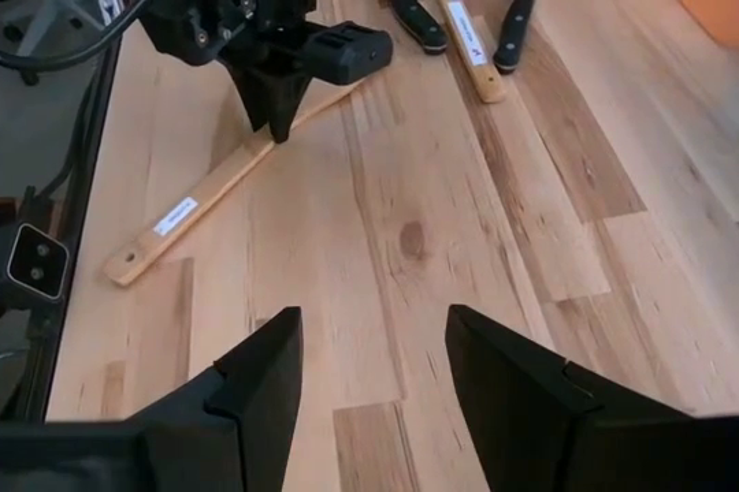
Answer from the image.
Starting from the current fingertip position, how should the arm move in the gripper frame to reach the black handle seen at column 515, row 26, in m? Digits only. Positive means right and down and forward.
0.135, -0.098, 0.317
